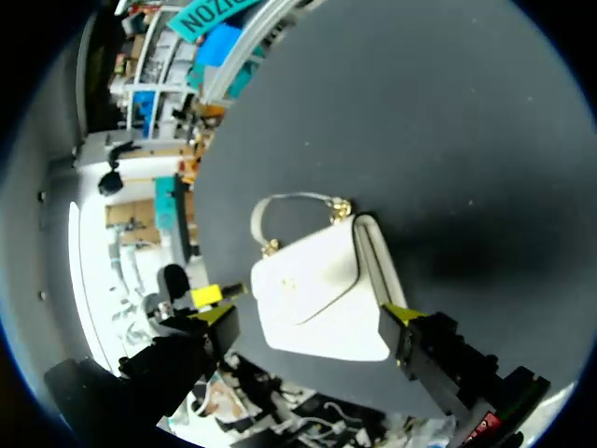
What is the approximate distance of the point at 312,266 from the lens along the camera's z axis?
0.189 metres

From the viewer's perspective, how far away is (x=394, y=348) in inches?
3.16

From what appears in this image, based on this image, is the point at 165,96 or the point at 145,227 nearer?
the point at 145,227

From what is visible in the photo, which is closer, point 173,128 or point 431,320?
point 431,320

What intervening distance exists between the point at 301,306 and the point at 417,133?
210 mm

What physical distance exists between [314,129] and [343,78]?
0.080m

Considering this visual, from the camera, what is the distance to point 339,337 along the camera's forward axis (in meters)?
0.170

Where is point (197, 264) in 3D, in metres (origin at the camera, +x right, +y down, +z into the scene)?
(-1.543, 0.448, 2.424)

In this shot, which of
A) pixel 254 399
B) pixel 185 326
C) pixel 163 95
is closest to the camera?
pixel 185 326

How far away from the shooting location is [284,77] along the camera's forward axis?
0.866 ft

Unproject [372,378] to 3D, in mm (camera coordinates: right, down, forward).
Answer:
(90, 204, 211)

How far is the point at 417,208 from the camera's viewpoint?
16.1 centimetres

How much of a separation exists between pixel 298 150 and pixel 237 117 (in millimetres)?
252

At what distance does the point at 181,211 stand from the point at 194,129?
0.956m

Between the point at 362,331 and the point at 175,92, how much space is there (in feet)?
10.760

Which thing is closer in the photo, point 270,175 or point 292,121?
point 292,121

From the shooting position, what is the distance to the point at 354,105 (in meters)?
0.188

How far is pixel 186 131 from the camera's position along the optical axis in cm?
262.3

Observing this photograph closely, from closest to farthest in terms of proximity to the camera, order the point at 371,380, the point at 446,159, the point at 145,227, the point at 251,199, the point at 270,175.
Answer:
the point at 446,159 → the point at 371,380 → the point at 270,175 → the point at 251,199 → the point at 145,227

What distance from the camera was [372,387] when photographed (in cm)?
21.1

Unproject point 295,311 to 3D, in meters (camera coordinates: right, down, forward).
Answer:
(-0.015, 0.089, 0.211)

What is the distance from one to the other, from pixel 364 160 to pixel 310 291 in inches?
5.77

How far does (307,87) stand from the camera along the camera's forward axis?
0.762 feet
